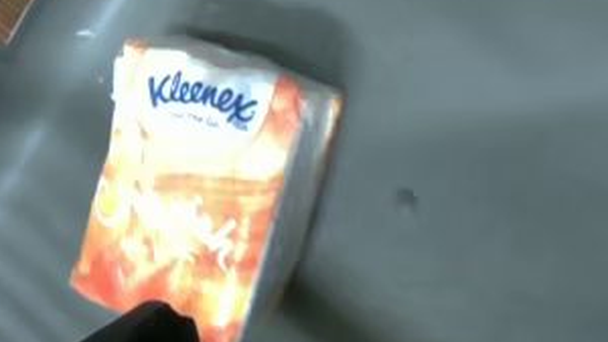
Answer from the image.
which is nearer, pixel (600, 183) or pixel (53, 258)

pixel (600, 183)

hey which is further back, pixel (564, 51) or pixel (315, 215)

pixel (315, 215)

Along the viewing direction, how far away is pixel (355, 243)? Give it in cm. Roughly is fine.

19

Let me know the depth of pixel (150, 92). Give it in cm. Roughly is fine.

17

